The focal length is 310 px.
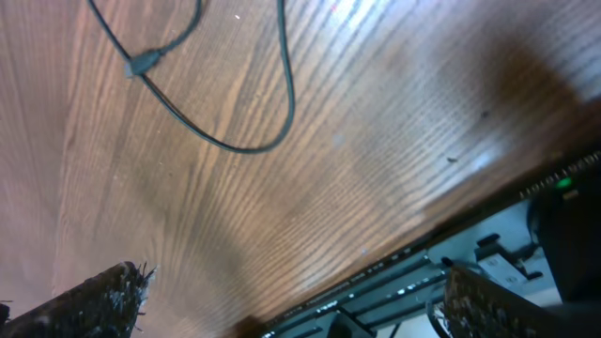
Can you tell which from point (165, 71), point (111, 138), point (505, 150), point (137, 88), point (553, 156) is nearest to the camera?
point (553, 156)

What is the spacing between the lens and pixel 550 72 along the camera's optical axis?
0.17 m

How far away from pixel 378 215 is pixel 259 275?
7.55 inches

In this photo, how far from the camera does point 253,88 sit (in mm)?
250

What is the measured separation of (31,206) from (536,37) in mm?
739

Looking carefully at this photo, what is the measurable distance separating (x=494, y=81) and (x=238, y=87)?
0.601 feet

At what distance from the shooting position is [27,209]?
567 mm

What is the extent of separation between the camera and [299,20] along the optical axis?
0.21 metres

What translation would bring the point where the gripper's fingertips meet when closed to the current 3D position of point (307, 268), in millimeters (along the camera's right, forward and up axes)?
(11, 247, -79)

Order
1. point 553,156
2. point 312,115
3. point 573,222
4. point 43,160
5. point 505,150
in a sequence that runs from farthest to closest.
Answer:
point 43,160 > point 312,115 > point 505,150 > point 553,156 > point 573,222

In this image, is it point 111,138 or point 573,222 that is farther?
point 111,138

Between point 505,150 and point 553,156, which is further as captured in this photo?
point 505,150

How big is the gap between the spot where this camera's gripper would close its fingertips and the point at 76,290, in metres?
0.06

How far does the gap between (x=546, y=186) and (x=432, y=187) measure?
2.86 inches

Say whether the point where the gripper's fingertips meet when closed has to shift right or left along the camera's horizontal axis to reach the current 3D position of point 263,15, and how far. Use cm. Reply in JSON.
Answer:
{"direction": "left", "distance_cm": 2.4}

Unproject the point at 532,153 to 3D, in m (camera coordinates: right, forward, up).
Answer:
(0.152, 0.196, 0.009)

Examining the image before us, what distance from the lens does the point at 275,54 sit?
22.7 centimetres

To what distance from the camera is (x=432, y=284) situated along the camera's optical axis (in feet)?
0.83

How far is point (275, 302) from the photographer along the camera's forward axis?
0.40 m

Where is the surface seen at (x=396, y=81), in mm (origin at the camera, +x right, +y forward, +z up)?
(67, 205, 58)

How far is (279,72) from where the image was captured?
234 mm

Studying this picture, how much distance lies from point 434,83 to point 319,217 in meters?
0.16

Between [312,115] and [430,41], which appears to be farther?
[312,115]

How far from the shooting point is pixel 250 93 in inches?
9.96

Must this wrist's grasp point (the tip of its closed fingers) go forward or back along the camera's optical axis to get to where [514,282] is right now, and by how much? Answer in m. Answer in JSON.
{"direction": "forward", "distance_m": 0.059}

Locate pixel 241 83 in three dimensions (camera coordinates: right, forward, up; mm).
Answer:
(-46, 251, 70)

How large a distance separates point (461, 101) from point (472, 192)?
0.234 feet
